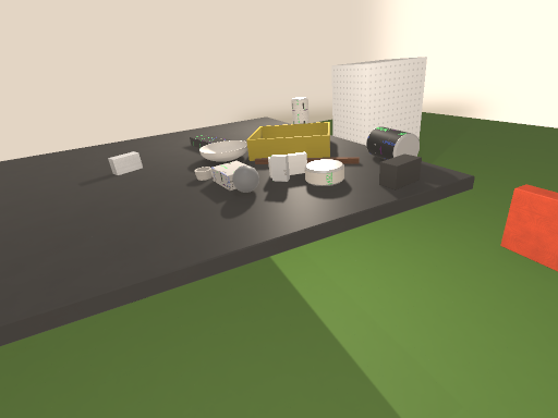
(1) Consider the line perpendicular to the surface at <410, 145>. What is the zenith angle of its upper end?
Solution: 90 deg
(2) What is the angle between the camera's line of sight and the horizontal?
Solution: 25 deg
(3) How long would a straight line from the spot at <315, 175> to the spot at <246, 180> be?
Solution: 14 centimeters
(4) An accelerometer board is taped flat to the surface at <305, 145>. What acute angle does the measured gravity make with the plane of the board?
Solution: 0 deg
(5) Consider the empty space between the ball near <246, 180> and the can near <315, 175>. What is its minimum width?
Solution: 10 centimeters
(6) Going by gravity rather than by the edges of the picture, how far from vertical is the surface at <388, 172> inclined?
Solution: 0 deg
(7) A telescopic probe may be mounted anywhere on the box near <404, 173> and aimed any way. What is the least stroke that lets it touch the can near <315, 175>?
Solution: 7 centimeters
